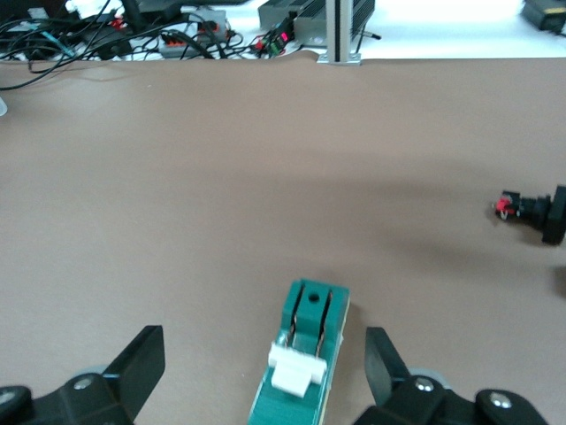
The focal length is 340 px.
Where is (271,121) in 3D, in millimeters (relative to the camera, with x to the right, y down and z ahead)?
(-22, -144, 521)

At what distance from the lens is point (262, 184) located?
421mm

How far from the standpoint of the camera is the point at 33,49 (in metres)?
0.862

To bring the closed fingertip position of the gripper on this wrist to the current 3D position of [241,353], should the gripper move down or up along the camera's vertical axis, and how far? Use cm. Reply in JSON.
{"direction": "down", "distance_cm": 4.9}

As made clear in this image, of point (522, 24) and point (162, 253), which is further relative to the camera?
point (522, 24)

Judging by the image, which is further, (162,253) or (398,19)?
(398,19)

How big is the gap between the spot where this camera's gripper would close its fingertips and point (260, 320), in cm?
13.5

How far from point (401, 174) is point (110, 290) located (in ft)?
1.118

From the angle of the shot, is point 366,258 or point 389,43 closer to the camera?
point 366,258

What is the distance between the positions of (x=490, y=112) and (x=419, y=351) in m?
0.381

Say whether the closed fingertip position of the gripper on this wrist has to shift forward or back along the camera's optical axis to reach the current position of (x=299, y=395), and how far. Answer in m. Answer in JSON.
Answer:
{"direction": "forward", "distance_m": 0.050}

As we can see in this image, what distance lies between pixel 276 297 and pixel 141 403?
18.8cm

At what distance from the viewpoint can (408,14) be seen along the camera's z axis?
82.2 centimetres

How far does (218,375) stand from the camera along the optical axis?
10.48 inches

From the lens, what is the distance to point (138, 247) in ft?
1.212

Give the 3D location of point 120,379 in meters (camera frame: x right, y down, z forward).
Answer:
(-0.055, 0.055, 0.114)

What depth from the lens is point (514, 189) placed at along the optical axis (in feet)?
1.219

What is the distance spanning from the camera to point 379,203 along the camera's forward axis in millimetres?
378

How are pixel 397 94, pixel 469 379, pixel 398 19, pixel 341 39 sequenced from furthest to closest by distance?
pixel 398 19 > pixel 341 39 > pixel 397 94 > pixel 469 379

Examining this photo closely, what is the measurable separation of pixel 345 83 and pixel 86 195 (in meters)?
0.436

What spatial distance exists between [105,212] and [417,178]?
376 millimetres

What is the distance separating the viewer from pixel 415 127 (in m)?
0.474

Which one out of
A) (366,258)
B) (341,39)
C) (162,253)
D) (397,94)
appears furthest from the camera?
(341,39)

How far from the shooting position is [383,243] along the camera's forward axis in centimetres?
33.9

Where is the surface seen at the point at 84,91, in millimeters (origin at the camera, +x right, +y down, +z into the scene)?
(-405, -251, 683)

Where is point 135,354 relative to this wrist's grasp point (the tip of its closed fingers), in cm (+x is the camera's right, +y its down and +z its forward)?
(-4.4, -1.2, -4.1)

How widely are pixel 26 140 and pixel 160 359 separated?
59.4cm
